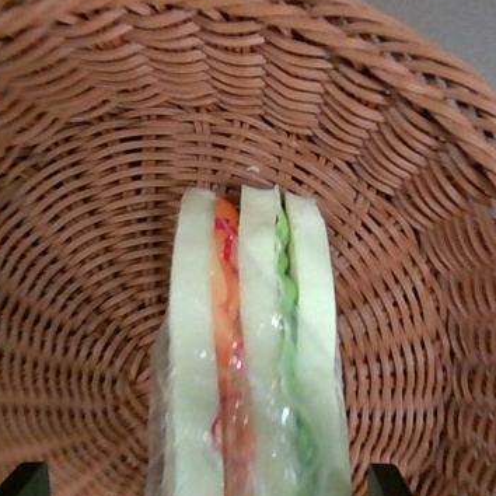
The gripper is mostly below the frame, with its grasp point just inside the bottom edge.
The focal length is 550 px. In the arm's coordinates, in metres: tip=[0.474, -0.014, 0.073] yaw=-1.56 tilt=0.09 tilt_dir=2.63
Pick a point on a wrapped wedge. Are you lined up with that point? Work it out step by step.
Wrapped wedge: at (247, 432)
Spot straight below the gripper: (212, 472)
Offset right in the image ≈ 0.011 m
Offset up in the image ≈ 0.022 m
Image right, in the arm's axes = (cos(yaw), sin(yaw)) = (cos(-1.56), sin(-1.56)) = (0.011, -1.000)
Image up, in the arm's axes = (-sin(yaw), cos(yaw)) = (1.000, 0.011)
Move = offset right × image right + offset up × image up = 0.011 × (0.011, -1.000) + 0.022 × (1.000, 0.011) = (0.022, -0.011) m
Goal = tip + move = (0.474, -0.014) + (0.022, -0.011) = (0.496, -0.025) m
Length of the move = √(0.022² + (-0.011)²) = 0.025 m
Lined up (within 0.02 m)? 0.025 ≥ 0.02, so no
